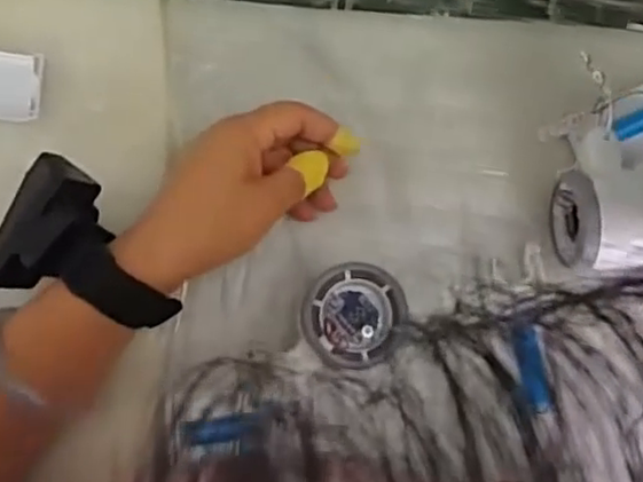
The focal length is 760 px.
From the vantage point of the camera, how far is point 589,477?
1.394 ft

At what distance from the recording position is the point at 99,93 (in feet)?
1.467

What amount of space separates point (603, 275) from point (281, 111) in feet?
0.695

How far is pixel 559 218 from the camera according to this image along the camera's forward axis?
46.9 centimetres

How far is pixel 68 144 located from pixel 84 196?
5.3 centimetres

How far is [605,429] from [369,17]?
28.7cm

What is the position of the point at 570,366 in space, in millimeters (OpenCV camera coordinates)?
(148, 75, 446)

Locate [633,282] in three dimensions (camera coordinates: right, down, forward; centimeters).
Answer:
(18.2, 2.4, 43.8)

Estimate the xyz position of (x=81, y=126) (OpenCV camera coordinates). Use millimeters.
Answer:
(-137, -65, 440)

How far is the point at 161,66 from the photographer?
45.7 centimetres

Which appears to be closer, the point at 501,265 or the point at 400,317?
the point at 400,317

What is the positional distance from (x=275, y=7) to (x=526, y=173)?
189 mm

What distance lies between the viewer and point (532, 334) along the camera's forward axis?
0.460 meters

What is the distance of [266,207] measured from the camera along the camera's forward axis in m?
0.396

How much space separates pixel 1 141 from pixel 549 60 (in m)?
0.334

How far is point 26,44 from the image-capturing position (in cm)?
44.4

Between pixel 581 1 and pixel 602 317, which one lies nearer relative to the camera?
pixel 602 317

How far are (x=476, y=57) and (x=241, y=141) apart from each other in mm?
179

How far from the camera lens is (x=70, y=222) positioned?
1.286 ft

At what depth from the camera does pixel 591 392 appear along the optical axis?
437 millimetres

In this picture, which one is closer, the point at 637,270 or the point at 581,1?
the point at 637,270
